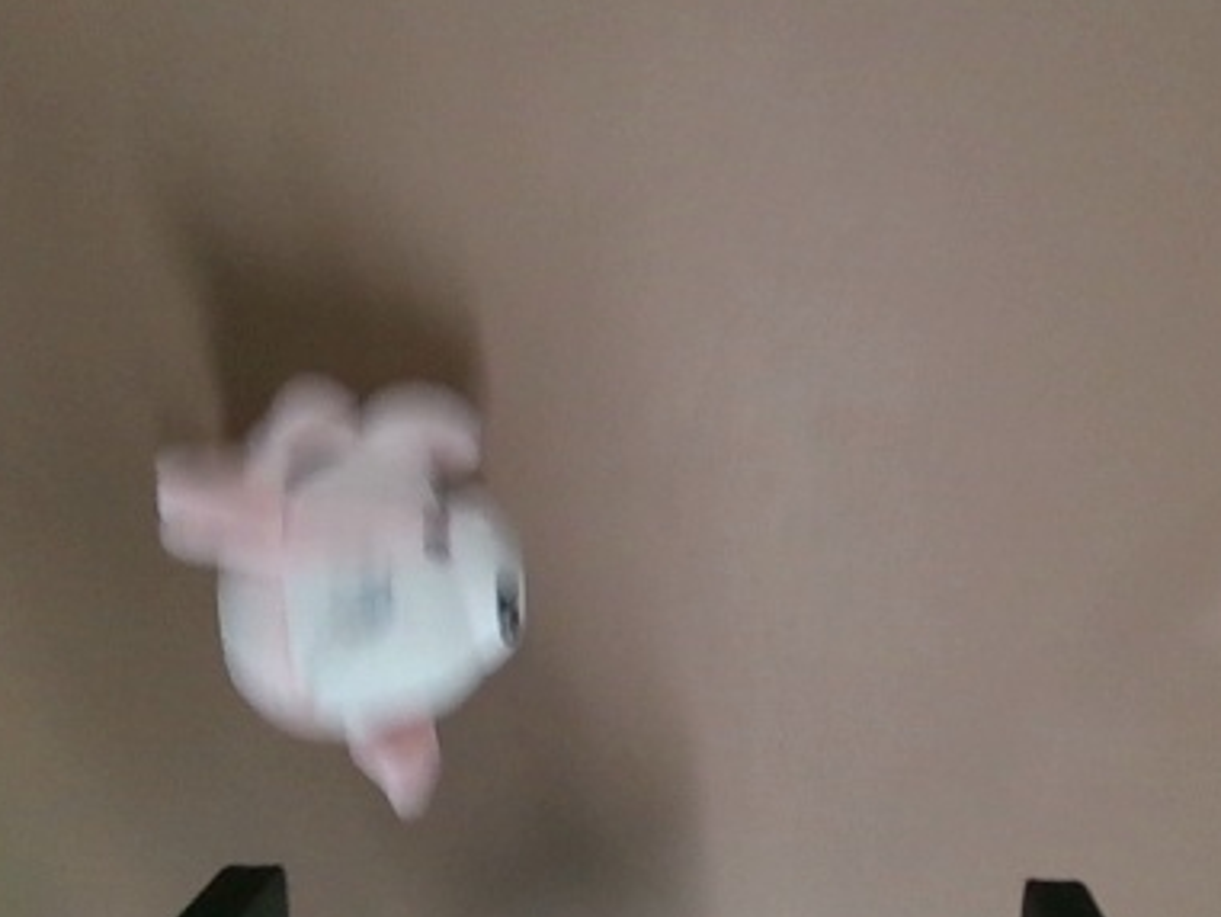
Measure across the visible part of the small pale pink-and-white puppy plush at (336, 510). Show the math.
Actual size ≈ 15.8 cm
Endpoints: (278, 397), (440, 714)
Size in pixels = √((440 - 278)² + (714 - 397)²) = 356 px
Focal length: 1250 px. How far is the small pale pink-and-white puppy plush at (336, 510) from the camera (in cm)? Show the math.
Distance = focal length × actual size / size in pixels = 1250 × 15.8 / 356 = 55.5 cm
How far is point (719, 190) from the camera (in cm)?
52.0
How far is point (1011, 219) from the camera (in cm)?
53.6
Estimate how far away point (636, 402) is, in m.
0.57
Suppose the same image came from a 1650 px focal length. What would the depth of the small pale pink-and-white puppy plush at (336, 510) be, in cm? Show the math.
Distance = focal length × actual size / size in pixels = 1650 × 15.8 / 356 = 73.2 cm
